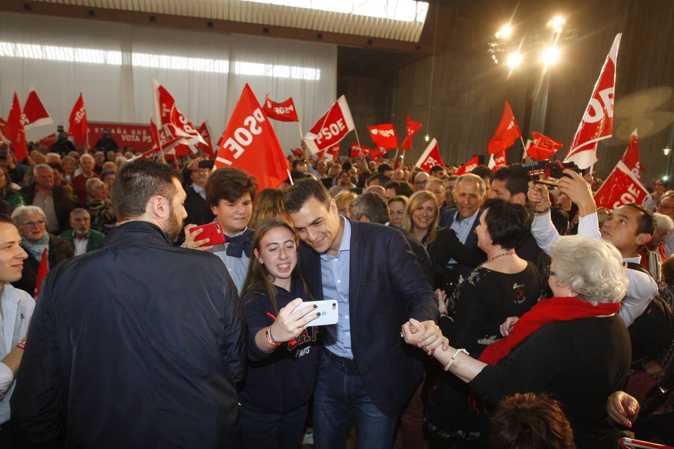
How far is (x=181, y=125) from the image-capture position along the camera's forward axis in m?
7.37

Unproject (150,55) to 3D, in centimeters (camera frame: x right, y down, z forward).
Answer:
(-922, -837, 2082)

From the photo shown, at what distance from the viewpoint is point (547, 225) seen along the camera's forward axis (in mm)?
3006

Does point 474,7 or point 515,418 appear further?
point 474,7

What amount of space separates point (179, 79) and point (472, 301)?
74.0 ft

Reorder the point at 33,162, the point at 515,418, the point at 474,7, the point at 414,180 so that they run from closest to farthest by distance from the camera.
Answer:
1. the point at 515,418
2. the point at 414,180
3. the point at 33,162
4. the point at 474,7

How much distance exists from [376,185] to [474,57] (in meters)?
20.0

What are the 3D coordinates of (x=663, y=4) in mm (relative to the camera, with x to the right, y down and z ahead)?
(10883, -7308, 14017)

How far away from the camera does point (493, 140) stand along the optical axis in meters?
9.42

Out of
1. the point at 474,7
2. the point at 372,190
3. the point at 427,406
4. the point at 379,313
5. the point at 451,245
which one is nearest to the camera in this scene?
the point at 379,313

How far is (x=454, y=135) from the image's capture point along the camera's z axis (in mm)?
22997

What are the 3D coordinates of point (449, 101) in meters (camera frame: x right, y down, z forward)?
(6.10, -6.69, 22.82)

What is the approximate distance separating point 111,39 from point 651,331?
23678mm

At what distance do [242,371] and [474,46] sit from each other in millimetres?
24063

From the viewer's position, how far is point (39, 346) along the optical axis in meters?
1.45

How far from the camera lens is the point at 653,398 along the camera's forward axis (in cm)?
232

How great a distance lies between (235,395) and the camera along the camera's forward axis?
1.65 m

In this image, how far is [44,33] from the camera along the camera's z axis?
19.5 metres

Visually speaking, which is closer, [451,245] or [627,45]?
[451,245]

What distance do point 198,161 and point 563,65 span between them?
722 inches

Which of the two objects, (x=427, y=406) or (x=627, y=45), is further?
(x=627, y=45)

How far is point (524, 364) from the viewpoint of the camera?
173 centimetres

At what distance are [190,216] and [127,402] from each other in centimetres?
372
